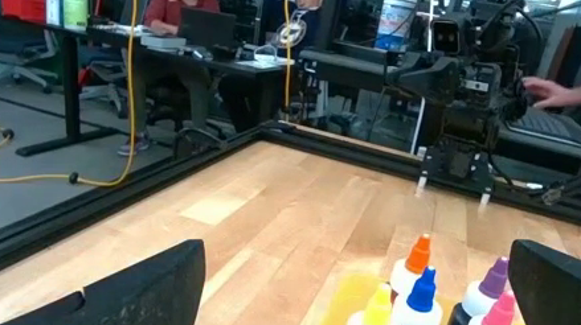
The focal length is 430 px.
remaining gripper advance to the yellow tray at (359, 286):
18.4 cm
